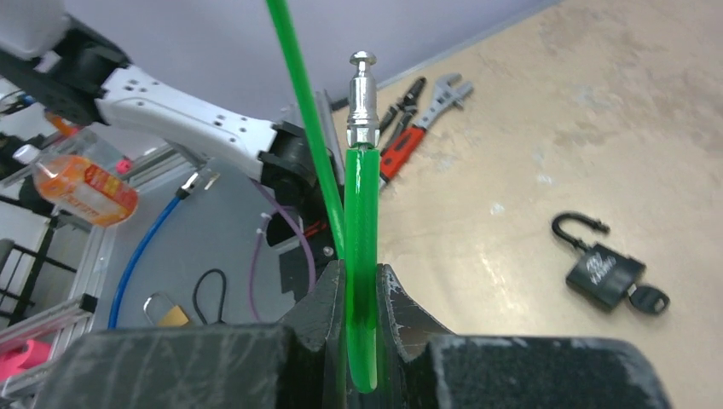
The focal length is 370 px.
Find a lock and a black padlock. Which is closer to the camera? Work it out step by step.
Lock: pixel (176, 317), depth: about 54.4 cm
Black padlock: pixel (606, 273), depth: about 35.1 cm
Comparison: 35.1 < 54.4
Closer to the camera: black padlock
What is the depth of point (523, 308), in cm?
38.9
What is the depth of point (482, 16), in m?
0.694
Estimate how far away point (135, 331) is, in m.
0.033
